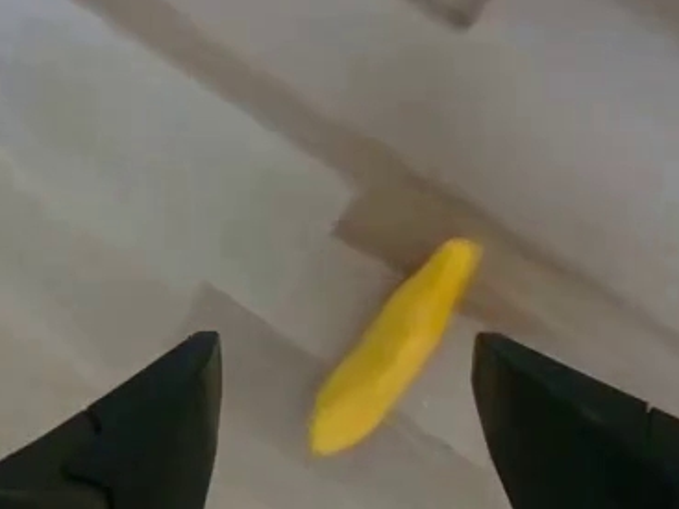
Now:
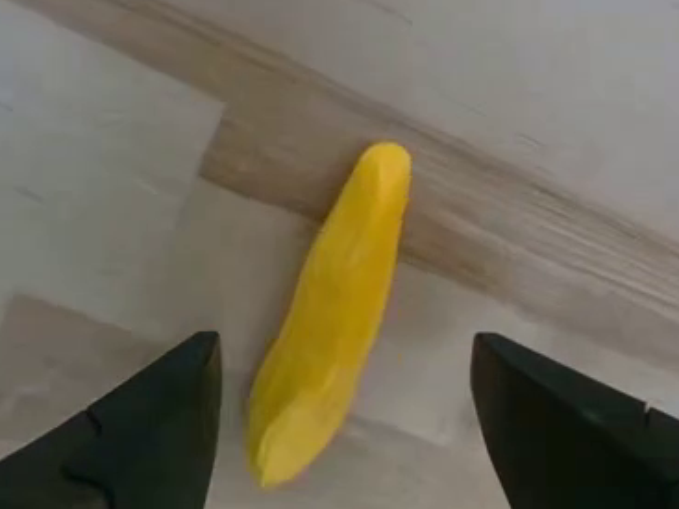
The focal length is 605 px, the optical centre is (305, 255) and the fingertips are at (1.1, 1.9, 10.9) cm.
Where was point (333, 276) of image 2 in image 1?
[409, 315]
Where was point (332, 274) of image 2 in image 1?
[408, 314]
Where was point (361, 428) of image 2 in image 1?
[418, 439]
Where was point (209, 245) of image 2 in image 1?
[330, 280]
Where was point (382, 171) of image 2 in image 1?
[454, 255]
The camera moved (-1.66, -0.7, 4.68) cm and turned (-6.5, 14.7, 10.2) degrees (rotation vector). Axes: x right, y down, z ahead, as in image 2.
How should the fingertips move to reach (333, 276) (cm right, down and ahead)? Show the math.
Match in image 1: (409, 315)
Lens distortion: small
Corrected for the turn = (409, 315) rotated by (6.5, -14.7, -10.2) degrees = (256, 241)
Shift in x = 256 - 333 = -77 px
Pixels from centre = 256 - 305 = -49 px
Depth = (focal length · move right - pixels from centre · move ahead) / shift = (605 · (-1.66) - (-49) · 4.68) / (-77) = (-1004.3 - (-229.32)) / (-77) = -774.98 / (-77) = 10.1 cm
Right of the camera = (x - centre x) · depth / focal length = (333 - 305) · 10.1 / 605 = 0.5 cm
Down from the camera = (y - centre y) · depth / focal length = (276 - 255) · 10.1 / 605 = 0.4 cm
Offset = (right, down, depth) - fingertips = (0.5, 0.4, 10.1) - (1.1, 1.9, 10.9) = (-0.6, -1.5, -0.8) cm
Is that point where the fingertips would close? maybe
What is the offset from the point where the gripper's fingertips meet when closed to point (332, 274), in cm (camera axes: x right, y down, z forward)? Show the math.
Match in image 1: (408, 314)
Lens distortion: small
Corrected for the turn = (408, 314) rotated by (6.5, -14.7, -10.2) degrees = (255, 240)
Shift in x = 255 - 332 = -77 px
Pixels from centre = 255 - 305 = -50 px
Depth = (focal length · move right - pixels from centre · move ahead) / shift = (605 · (-1.66) - (-50) · 4.68) / (-77) = (-1004.3 - (-234)) / (-77) = -770.3 / (-77) = 10.0 cm
Right of the camera = (x - centre x) · depth / focal length = (332 - 305) · 10.0 / 605 = 0.4 cm
Down from the camera = (y - centre y) · depth / focal length = (274 - 255) · 10.0 / 605 = 0.3 cm
Offset = (right, down, depth) - fingertips = (0.4, 0.3, 10.0) - (1.1, 1.9, 10.9) = (-0.7, -1.6, -0.9) cm
Is that point where the fingertips would close? maybe
